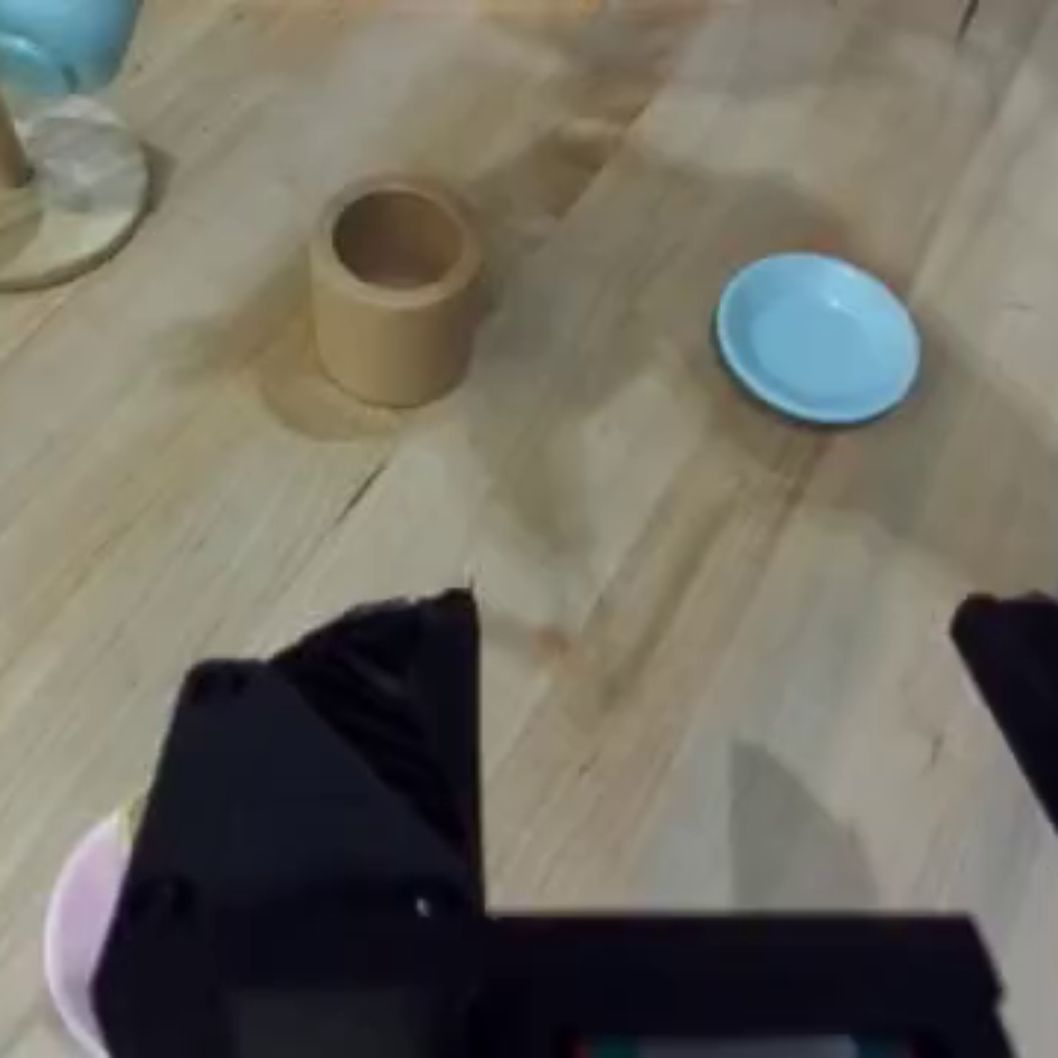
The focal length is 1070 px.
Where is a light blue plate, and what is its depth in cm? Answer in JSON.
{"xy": [821, 348], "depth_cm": 41.8}
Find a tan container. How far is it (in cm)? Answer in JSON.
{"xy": [398, 263], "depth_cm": 38.8}
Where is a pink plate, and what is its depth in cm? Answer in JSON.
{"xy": [89, 880], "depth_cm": 30.0}
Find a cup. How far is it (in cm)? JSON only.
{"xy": [57, 42], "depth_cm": 32.8}
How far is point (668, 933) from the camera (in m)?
0.100
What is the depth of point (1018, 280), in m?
0.448
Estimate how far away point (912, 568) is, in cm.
38.1
